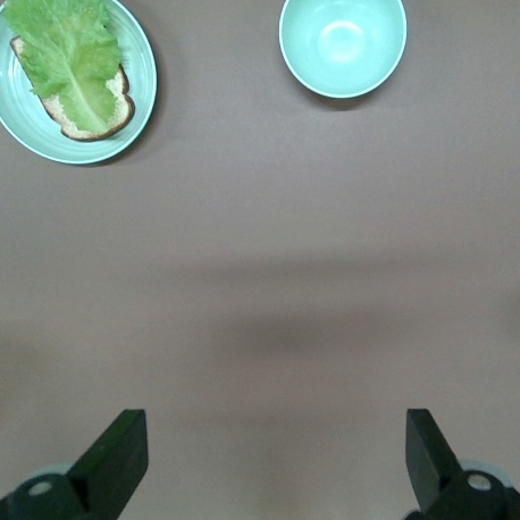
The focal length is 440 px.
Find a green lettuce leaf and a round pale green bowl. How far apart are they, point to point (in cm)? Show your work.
Green lettuce leaf: at (70, 53), depth ≈ 48.2 cm
Round pale green bowl: at (343, 28), depth ≈ 50.0 cm
Difference across the image ≈ 30.5 cm
Depth difference = 50.0 - 48.2 = 1.8 cm
Straight-line distance = √(difference across the image² + depth difference²) = √(30.5² + 1.8²) = 30.6 cm
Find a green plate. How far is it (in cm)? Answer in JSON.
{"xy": [18, 108], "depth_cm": 51.6}
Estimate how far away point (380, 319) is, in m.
0.574
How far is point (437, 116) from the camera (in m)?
0.525
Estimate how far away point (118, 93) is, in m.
0.506
